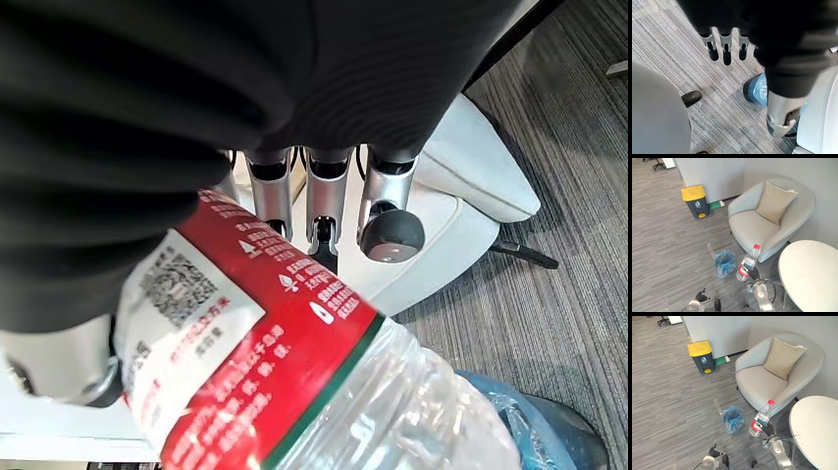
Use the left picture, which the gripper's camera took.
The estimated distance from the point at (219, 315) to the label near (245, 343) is 10 mm.
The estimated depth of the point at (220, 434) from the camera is 69 mm.
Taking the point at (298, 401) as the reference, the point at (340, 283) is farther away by 21 mm.
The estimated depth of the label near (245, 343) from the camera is 72 mm.
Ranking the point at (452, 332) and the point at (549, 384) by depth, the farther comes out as the point at (452, 332).
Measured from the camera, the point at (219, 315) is 75 mm away.
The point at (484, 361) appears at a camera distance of 694 mm.
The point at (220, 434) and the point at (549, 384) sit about 739 mm from each other.
